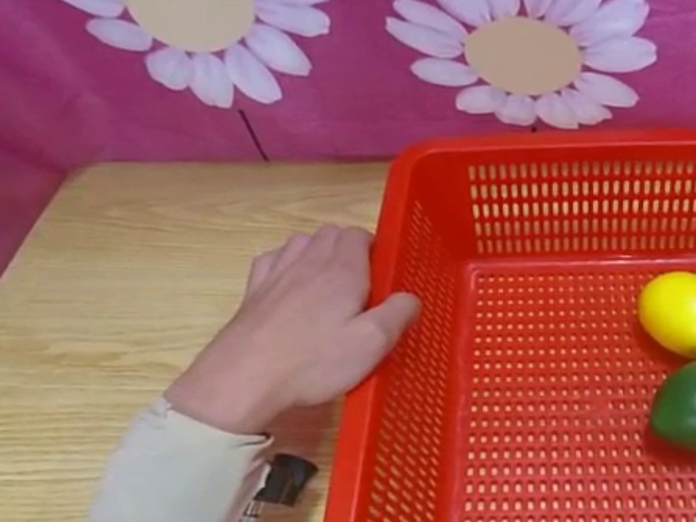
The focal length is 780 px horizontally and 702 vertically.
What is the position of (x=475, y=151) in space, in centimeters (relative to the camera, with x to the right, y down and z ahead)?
(8.6, -8.3, 52.7)

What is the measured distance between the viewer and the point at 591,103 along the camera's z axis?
56.2 cm

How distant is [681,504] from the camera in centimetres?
42.0

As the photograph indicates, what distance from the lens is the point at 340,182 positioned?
2.268 ft

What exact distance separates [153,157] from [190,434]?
0.407 metres

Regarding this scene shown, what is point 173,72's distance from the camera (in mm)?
616

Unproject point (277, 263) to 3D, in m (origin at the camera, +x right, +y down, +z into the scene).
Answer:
(-0.038, 0.002, 0.464)

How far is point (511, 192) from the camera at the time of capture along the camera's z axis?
0.569 metres

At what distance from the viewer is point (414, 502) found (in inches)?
16.38

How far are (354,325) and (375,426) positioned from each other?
0.185ft

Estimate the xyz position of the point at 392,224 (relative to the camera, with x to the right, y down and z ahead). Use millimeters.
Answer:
(28, -25, 487)

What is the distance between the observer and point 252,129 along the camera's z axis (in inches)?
26.38

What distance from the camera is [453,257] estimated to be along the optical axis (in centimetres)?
55.2

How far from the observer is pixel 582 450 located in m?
0.457
